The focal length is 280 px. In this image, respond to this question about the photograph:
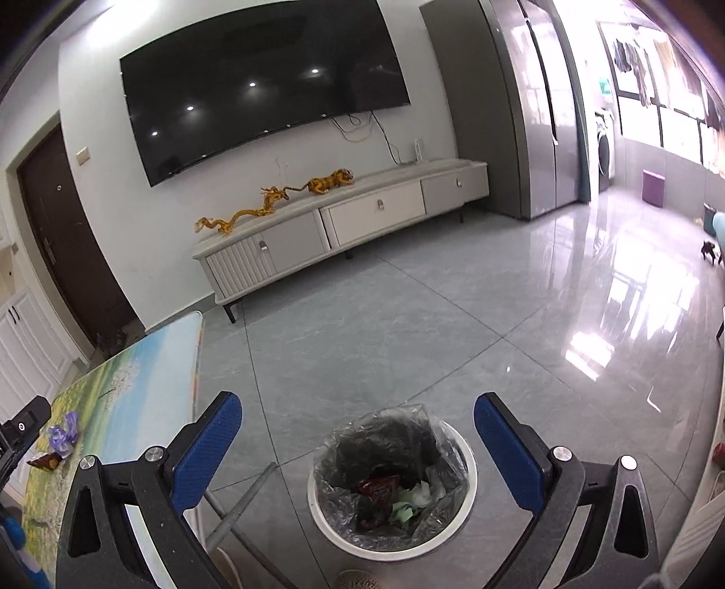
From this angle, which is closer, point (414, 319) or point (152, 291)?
point (414, 319)

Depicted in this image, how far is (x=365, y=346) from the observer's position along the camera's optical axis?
0.987 meters

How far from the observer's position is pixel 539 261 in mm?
1157

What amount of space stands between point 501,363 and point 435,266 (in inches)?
26.48

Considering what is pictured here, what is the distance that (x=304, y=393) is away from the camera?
87.6 cm

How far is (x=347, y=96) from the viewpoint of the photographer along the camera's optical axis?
4.000 ft

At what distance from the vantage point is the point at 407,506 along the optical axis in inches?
16.26

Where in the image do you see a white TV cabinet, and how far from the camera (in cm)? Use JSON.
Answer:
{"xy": [345, 227], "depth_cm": 138.0}

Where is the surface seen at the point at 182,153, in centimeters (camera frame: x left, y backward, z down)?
(88.3, -101.7, -81.8)

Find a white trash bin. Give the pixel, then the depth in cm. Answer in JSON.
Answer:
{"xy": [462, 521], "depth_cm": 26.9}

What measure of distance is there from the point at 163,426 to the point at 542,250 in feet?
5.396

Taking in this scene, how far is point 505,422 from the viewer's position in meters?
0.082

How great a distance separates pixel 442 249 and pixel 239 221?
43.20 inches

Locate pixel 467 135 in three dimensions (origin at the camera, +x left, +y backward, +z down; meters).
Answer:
(-0.763, -1.543, -1.265)

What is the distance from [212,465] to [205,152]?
1514mm

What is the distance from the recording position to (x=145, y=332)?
1.557 metres

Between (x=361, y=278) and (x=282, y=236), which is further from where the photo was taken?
(x=361, y=278)

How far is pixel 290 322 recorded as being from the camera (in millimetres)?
1221

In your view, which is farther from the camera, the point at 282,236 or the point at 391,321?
the point at 282,236
